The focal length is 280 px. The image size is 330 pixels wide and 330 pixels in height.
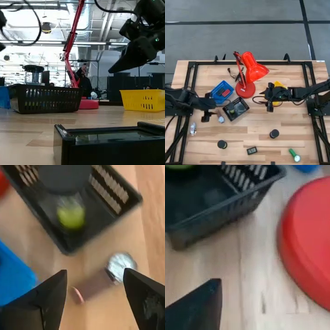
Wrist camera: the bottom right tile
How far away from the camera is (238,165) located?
26.1 cm

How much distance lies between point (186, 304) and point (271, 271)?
0.159 m

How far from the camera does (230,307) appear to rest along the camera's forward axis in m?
0.214

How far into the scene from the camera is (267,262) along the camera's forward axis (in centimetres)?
24.1

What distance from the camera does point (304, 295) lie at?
8.95 inches

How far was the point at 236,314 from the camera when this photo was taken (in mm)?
211

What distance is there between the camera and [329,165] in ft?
1.070

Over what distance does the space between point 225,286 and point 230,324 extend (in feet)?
0.100

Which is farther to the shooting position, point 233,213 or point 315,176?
point 315,176

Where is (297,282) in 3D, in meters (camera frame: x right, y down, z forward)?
(0.041, 0.029, 0.229)

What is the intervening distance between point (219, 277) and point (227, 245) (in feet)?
0.103

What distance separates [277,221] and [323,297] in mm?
88

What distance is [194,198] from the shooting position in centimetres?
26.6

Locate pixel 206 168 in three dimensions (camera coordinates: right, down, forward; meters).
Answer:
(-0.041, -0.082, 0.291)

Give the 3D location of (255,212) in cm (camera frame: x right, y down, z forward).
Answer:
(0.8, -3.3, 27.0)

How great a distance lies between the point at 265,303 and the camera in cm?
21.9

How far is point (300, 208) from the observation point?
24.3 cm

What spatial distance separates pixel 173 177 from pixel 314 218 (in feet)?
0.460

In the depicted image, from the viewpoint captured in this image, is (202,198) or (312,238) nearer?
(312,238)

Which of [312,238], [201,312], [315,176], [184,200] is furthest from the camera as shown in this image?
[315,176]

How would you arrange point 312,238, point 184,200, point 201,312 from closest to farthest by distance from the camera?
point 201,312 → point 312,238 → point 184,200

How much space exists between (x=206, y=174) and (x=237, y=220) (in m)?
0.064
